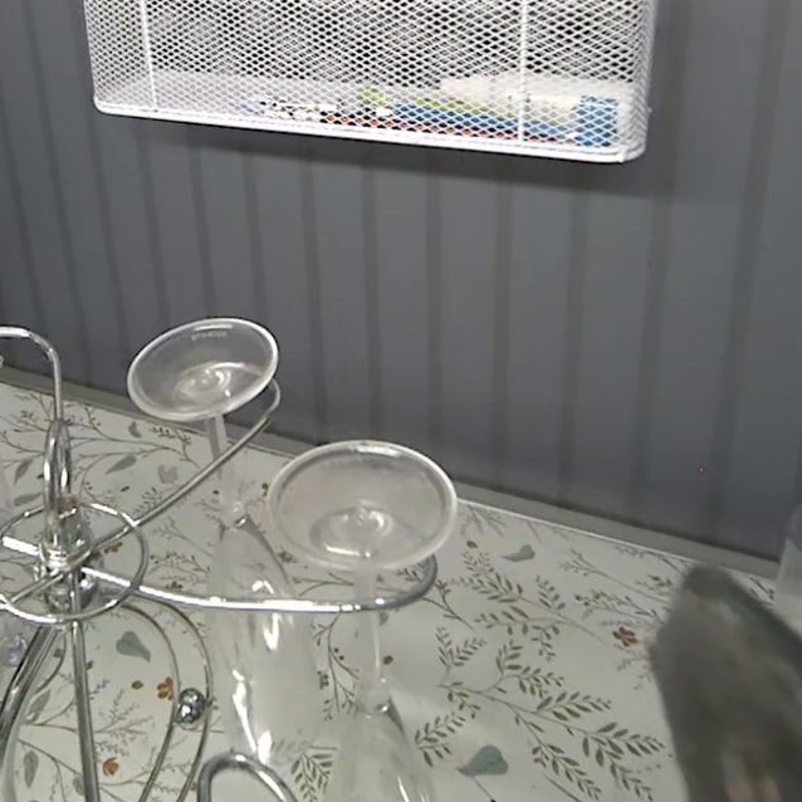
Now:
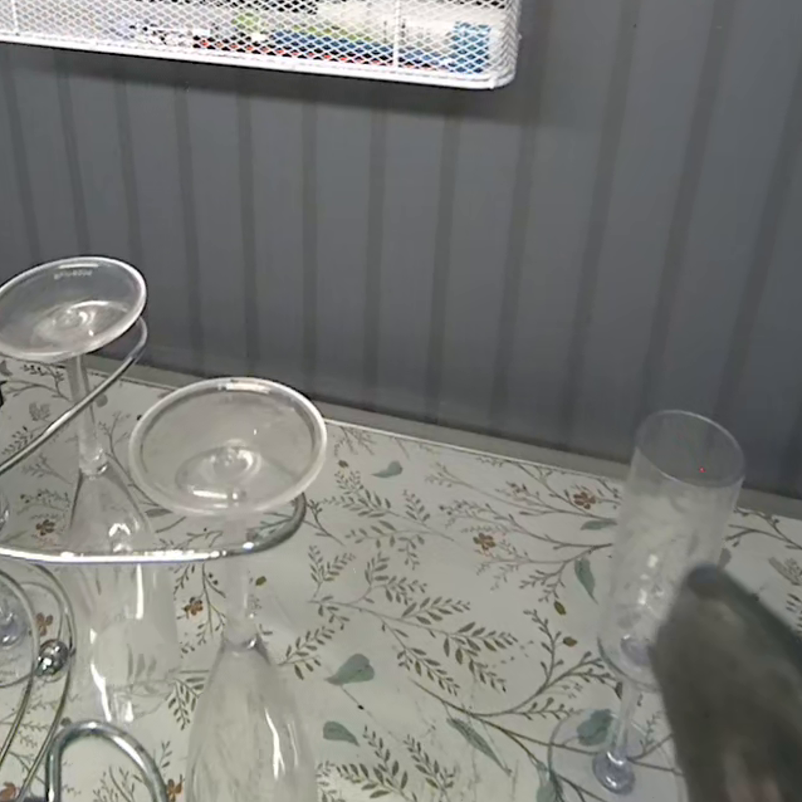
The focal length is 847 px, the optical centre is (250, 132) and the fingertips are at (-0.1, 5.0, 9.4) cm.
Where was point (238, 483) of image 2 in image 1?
[370, 542]
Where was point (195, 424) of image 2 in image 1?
[328, 483]
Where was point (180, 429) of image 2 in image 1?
[313, 487]
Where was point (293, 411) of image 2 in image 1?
[423, 475]
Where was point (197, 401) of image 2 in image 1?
[330, 462]
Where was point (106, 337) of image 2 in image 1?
[241, 398]
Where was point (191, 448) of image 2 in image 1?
[325, 506]
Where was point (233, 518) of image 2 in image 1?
[365, 573]
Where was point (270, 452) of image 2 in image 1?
[401, 514]
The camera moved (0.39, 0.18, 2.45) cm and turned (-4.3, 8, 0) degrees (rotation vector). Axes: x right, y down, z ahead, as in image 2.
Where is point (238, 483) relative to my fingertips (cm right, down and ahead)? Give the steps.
Match in image 1: (370, 542)
Lens distortion: small, but non-square pixels can throw off triangulation
Depth ≈ 29.0 cm
Right of the camera ≈ -0.4 cm
Down from the camera ≈ 11.3 cm
Offset = (right, down, depth) − fingertips = (-0.4, 11.3, 29.0) − (-0.1, 5.0, 9.4) = (-0.3, 6.3, 19.6) cm
Is that point where the fingertips would close? no
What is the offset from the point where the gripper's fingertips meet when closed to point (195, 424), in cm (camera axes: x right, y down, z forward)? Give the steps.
Match in image 1: (328, 483)
Lens distortion: small
With the camera's turn undone = (328, 483) rotated by (4.3, -8, 0) degrees = (209, 410)
Disparity in x = 209 − 195 = 14 px
Pixels from centre = 209 − 250 = -41 px
Depth = (focal length × move right − pixels from centre × move ahead) / disparity = (847 × 0.39 − (-41) × 2.45) / 14 = (330.33 − (-100.45)) / 14 = 430.78 / 14 = 30.8 cm
Right of the camera ≈ -2.0 cm
Down from the camera ≈ 9.9 cm
Offset = (right, down, depth) − fingertips = (-2.0, 9.9, 30.8) − (-0.1, 5.0, 9.4) = (-1.9, 4.9, 21.4) cm
Is that point where the fingertips would close? no
